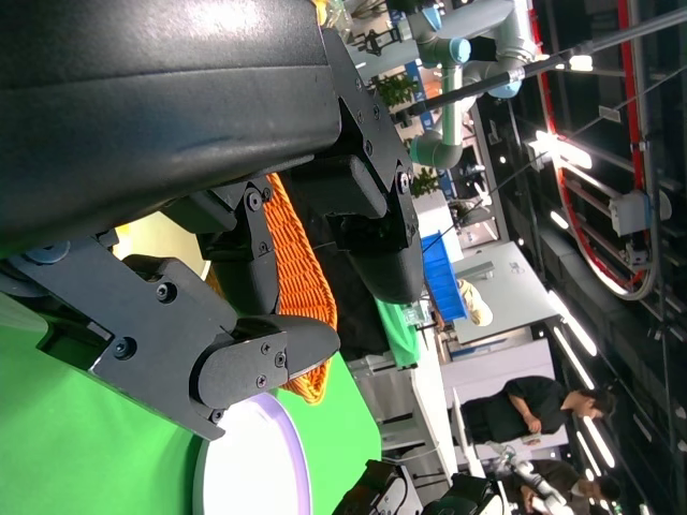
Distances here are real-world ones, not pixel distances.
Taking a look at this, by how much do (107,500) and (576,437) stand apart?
6.342 m

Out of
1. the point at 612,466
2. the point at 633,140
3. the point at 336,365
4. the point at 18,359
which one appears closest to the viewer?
the point at 18,359

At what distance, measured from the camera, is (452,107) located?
4.912 feet

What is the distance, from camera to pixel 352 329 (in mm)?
1149

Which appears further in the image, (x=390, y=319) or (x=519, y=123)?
(x=519, y=123)

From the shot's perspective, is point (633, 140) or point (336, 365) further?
point (633, 140)

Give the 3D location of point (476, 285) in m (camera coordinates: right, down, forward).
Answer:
(0.471, 0.104, 1.597)

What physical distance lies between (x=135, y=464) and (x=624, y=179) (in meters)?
5.210

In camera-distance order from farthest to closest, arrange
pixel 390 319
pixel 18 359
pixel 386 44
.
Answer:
pixel 386 44
pixel 390 319
pixel 18 359

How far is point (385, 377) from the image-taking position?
1273mm

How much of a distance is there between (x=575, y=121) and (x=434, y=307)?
514.3 centimetres

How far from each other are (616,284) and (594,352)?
1.010 meters

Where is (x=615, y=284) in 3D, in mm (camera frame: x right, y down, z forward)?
(3015, 301, 4771)

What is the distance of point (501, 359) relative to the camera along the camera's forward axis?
415.2cm

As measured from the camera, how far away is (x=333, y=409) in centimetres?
68.8

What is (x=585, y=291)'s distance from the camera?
514.7cm

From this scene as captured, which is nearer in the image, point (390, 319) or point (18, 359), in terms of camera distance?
point (18, 359)

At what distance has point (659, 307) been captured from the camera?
411.6 cm

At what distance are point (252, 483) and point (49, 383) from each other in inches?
9.20

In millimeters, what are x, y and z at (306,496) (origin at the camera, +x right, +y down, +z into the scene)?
(-51, 270, 476)

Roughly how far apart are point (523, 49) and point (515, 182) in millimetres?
4494

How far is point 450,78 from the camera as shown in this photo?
147.3 centimetres

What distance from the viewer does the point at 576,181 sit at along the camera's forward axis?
16.984 ft
